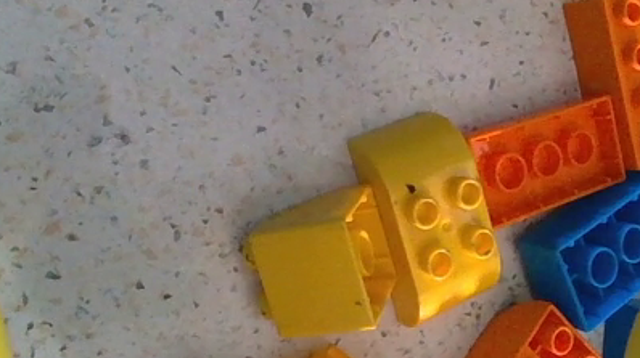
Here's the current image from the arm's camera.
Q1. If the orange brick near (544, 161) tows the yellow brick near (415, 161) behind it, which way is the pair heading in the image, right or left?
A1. right

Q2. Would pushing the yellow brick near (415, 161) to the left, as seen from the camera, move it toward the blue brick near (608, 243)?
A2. no

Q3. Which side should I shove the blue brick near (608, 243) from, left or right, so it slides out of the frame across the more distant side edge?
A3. right

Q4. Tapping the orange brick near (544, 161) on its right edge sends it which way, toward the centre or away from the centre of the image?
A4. toward the centre

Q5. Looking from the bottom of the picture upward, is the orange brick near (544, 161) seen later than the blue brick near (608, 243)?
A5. yes

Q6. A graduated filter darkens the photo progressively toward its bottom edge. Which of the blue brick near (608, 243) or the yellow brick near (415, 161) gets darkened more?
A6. the blue brick

